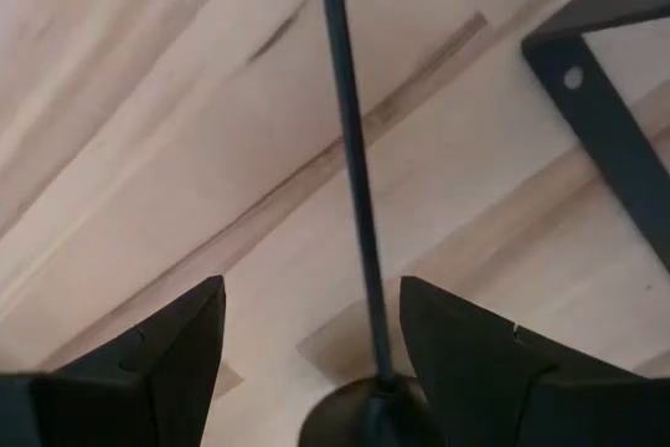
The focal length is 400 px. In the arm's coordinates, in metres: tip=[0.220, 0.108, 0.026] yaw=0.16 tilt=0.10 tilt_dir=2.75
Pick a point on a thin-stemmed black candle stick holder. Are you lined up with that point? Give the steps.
Thin-stemmed black candle stick holder: pixel (362, 212)
Spot straight below the gripper: (316, 248)
Gap right in the picture ≈ 0.016 m
Gap up in the picture ≈ 0.014 m
Picture right, in the arm's axes = (cos(yaw), sin(yaw)) = (cos(0.16), sin(0.16)) = (0.987, 0.159)
Picture up, in the arm's axes = (-sin(yaw), cos(yaw)) = (-0.159, 0.987)
Move = gap right × picture right + gap up × picture up = 0.016 × (0.987, 0.159) + 0.014 × (-0.159, 0.987) = (0.014, 0.016) m
New position = tip + move = (0.220, 0.108) + (0.014, 0.016) = (0.234, 0.124) m
Distance to move = √(0.014² + 0.016²) = 0.021 m
Lined up (within 0.02 m)? 0.021 ≥ 0.02, so no
